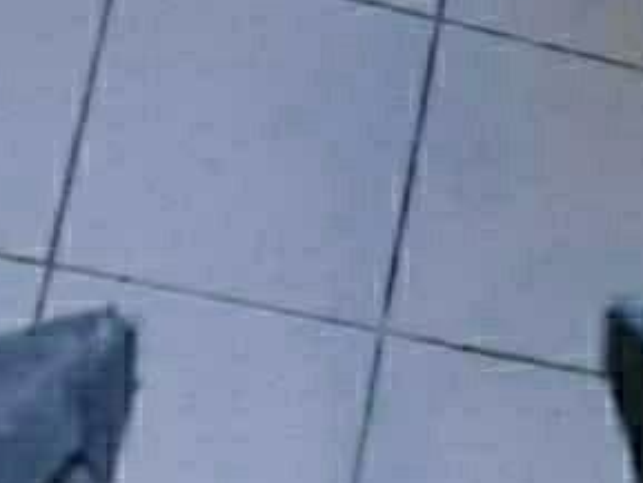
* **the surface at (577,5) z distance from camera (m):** 1.3
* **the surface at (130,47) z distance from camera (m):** 1.2
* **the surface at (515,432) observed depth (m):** 1.2
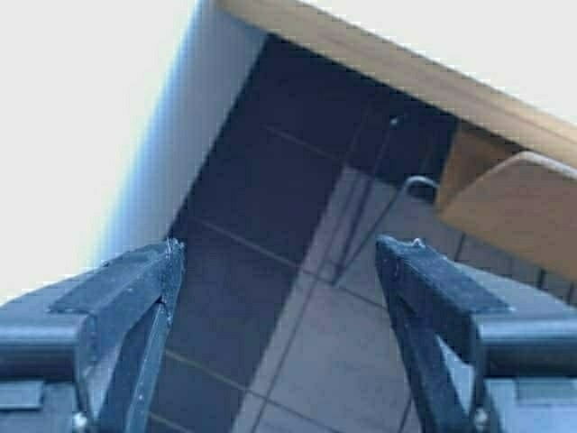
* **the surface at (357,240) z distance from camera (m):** 1.3
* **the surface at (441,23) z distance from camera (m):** 0.7
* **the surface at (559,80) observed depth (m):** 0.7
